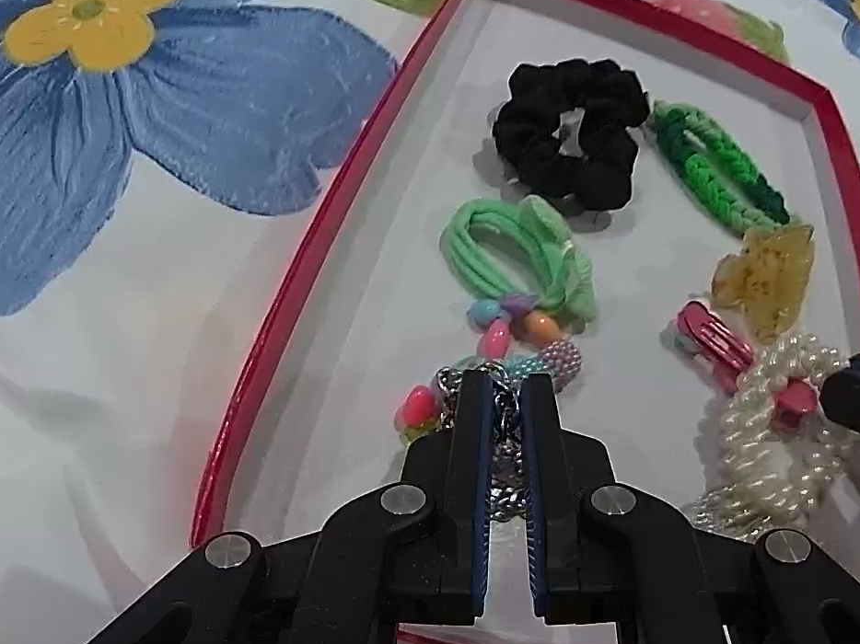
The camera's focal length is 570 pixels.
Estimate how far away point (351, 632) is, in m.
0.053
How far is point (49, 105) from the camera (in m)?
0.154
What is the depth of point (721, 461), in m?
0.161
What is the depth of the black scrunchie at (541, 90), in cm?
22.0
